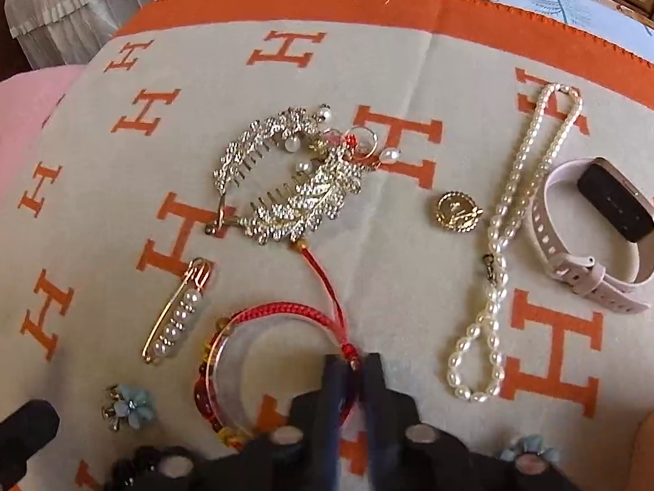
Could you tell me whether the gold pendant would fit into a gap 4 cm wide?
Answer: yep
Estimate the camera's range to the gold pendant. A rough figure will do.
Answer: 14 cm
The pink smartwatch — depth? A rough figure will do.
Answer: 14 cm
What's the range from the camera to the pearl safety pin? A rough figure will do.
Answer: 14 cm
